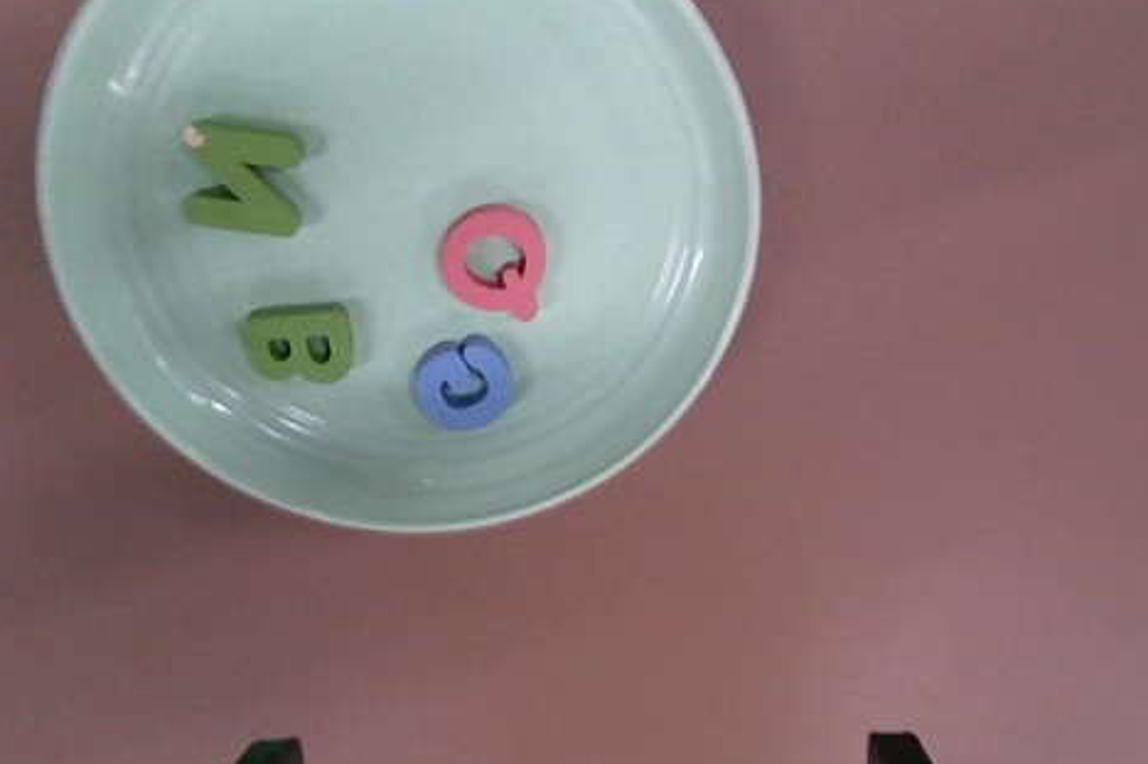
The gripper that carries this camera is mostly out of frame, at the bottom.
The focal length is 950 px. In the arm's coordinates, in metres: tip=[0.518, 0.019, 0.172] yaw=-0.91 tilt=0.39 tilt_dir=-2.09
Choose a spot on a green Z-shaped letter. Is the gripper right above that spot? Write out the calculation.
Green Z-shaped letter: pixel (247, 205)
Going straight down, the gripper lands at: (527, 345)
Error right in the image ~ -0.077 m
Error up in the image ~ 0.055 m
Image right, in the arm's axes = (cos(yaw), sin(yaw)) = (cos(-0.91), sin(-0.91)) = (0.614, -0.790)
Image up, in the arm's axes = (-sin(yaw), cos(yaw)) = (0.790, 0.614)
Move = error right * image right + error up * image up = -0.077 * (0.614, -0.790) + 0.055 * (0.790, 0.614) = (-0.004, 0.095) m
Target = tip + move = (0.518, 0.019) + (-0.004, 0.095) = (0.514, 0.114) m
Distance to move = sqrt((-0.004)**2 + 0.095**2) = 0.095 m
Lined up (within 0.02 m)? 0.095 >= 0.02, so no
